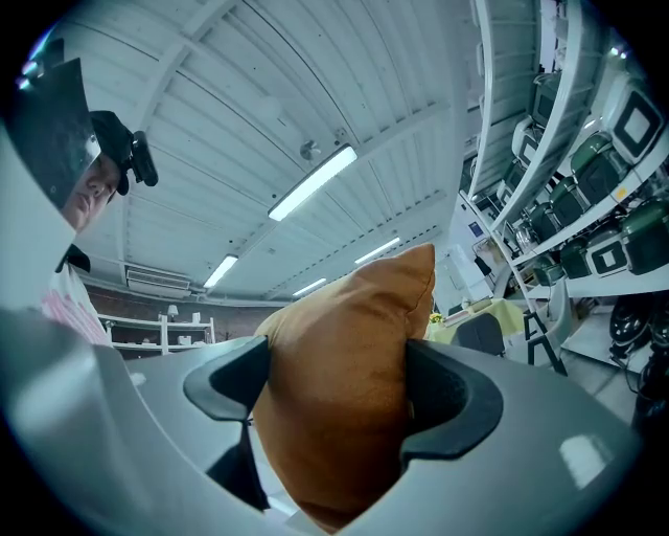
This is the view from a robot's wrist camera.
Q: Can you tell how far the point at x=248, y=135 is from the camera? Measure in m. Answer in a sentence.
A: The camera is 1.16 meters from the point at x=248, y=135.
Q: Quick one: how much further out is the point at x=480, y=250 than the point at x=314, y=195? Measure in m. Answer in a sentence.
A: The point at x=480, y=250 is 1.21 meters farther back.
Q: I'd like the distance from the camera to the point at x=331, y=252. Measure in m. Tell me briefly.
A: Close to 3.74 meters.
Q: Is the point at x=337, y=154 less than 3 meters from the camera? Write 1 for yes and 0 for no.
A: 1
Q: Judging from the image, how far is the point at x=314, y=195 from the point at x=337, y=154? Measure in m. Tell me briefly.
A: roughly 0.89 meters
Q: For this image, is the point at x=264, y=271 less than 6 meters away from the camera? Write 1 for yes and 0 for no.
A: 1
Q: How far is the point at x=264, y=271 to the point at x=248, y=135? Measure in m. Answer in a sentence.
A: It's about 2.89 meters.
Q: Let me know whether the point at x=443, y=191 is farther from the camera than 5 meters. Write 1 for yes and 0 for no.
A: 0
